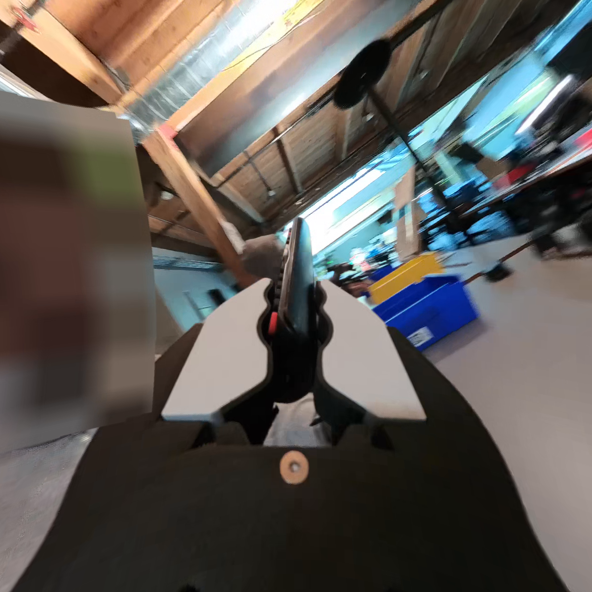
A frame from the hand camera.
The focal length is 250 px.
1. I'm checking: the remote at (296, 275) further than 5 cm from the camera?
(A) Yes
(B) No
A
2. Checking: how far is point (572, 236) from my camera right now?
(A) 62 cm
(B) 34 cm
A
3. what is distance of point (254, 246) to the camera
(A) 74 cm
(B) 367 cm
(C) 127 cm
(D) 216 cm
C
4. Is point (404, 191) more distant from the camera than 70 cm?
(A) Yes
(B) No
A
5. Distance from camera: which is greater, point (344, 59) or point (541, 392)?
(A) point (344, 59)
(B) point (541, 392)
A
